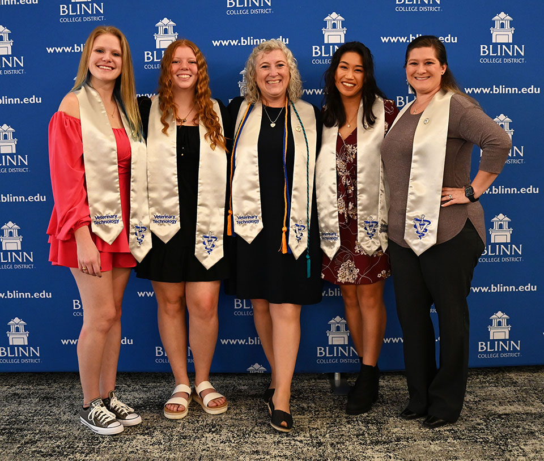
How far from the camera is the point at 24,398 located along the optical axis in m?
2.48

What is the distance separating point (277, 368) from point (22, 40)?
220cm

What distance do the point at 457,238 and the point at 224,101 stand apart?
4.66ft

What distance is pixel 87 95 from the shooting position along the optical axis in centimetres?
199

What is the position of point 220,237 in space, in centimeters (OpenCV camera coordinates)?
(-24, 3, 221)

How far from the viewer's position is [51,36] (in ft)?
8.55

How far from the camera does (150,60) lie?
260cm

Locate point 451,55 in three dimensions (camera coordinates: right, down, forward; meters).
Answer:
(0.96, -0.93, 2.58)

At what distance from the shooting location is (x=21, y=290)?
2.75 meters

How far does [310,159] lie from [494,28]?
4.33 ft

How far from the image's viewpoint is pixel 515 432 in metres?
2.04

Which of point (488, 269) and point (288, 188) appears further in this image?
point (488, 269)

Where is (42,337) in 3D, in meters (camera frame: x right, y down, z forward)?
(-1.33, 0.62, 2.79)

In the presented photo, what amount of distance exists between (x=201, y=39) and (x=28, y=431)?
6.84ft

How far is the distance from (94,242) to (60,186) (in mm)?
262

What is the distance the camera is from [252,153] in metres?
2.14

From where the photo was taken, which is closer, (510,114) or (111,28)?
(111,28)

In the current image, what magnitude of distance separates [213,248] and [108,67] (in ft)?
2.90

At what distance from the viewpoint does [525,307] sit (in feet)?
8.91

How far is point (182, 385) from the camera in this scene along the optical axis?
2.32m

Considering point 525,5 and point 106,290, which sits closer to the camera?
point 106,290
